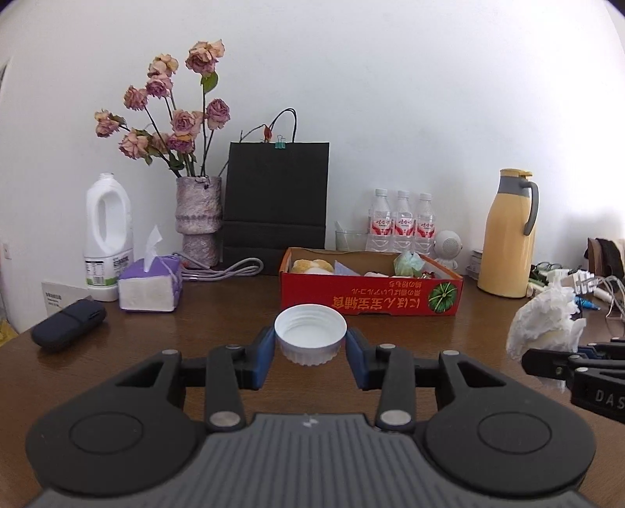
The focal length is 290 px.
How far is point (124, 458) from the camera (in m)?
0.039
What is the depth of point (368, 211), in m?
0.759
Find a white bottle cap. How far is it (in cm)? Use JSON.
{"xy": [311, 339], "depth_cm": 14.9}
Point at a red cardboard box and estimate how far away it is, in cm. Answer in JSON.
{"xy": [371, 297], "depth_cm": 47.8}
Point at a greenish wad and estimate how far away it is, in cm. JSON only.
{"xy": [408, 263], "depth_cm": 63.3}
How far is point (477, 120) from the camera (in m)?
0.712
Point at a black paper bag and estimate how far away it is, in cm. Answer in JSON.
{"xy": [277, 203], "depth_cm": 68.3}
